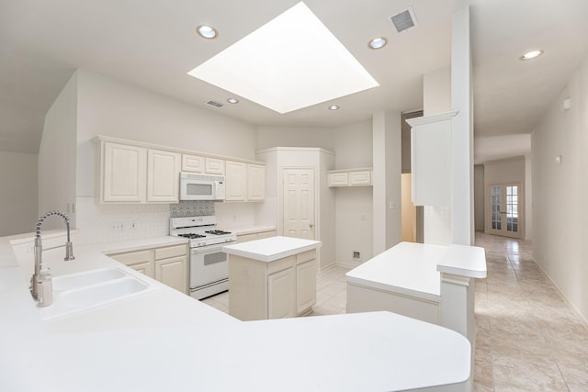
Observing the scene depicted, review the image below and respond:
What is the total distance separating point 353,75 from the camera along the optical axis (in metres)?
3.70

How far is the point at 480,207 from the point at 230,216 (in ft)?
35.0

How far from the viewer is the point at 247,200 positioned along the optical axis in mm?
4699

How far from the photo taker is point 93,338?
2.12 feet

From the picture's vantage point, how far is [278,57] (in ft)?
13.1

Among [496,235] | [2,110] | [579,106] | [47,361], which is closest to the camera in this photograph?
[47,361]

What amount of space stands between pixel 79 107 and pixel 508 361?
5191 mm

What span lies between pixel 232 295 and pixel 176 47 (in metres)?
2.70

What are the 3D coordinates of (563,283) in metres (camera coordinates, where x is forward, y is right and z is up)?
(3.55, 3.80, -1.23)

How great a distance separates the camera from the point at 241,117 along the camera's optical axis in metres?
4.84

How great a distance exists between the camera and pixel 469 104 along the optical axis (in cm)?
190

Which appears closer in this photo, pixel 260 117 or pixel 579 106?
pixel 579 106

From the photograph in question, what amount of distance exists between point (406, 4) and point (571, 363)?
335 centimetres

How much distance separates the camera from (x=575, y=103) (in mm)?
3094

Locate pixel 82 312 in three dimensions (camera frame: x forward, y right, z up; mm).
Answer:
(1188, -1000, -551)

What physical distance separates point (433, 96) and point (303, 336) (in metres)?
3.34

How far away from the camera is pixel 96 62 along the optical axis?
2.93 m

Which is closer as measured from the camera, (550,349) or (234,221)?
(550,349)

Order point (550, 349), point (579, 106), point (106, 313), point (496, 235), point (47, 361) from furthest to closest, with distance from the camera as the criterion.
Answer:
point (496, 235), point (579, 106), point (550, 349), point (106, 313), point (47, 361)

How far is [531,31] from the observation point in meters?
2.30

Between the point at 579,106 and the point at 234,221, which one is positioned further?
the point at 234,221

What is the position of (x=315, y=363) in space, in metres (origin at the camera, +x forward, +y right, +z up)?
(0.55, 0.05, -0.37)

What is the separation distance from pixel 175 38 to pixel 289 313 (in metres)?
3.09
